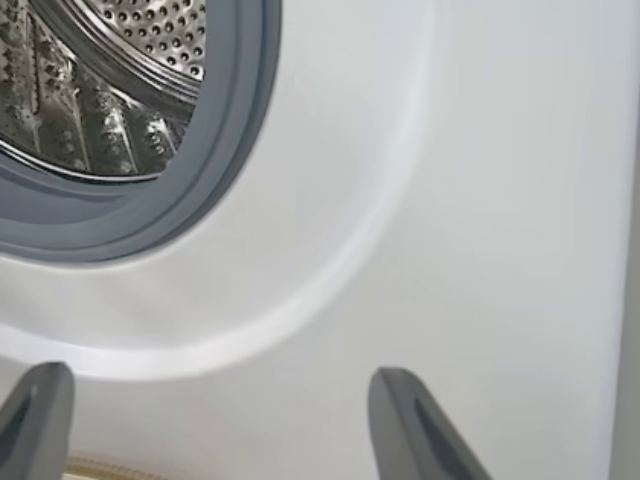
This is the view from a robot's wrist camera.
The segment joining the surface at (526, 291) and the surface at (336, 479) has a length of 0.181 metres.
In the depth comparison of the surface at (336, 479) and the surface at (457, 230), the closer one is the surface at (457, 230).
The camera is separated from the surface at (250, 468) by 0.456 metres.
